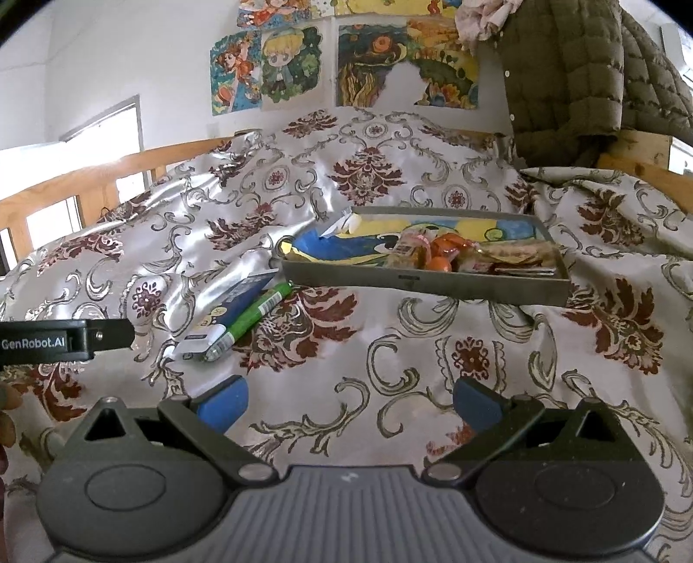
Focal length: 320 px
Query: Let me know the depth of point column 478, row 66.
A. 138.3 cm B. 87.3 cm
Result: B
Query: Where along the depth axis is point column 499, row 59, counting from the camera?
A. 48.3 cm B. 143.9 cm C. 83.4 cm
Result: C
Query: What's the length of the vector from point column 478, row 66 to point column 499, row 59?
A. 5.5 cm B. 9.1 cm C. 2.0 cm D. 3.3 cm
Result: B
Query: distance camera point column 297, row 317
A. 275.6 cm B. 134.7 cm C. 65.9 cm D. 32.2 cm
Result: D
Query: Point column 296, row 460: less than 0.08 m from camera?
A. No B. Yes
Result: A
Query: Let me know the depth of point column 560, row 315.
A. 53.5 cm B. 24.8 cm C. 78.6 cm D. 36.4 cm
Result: B
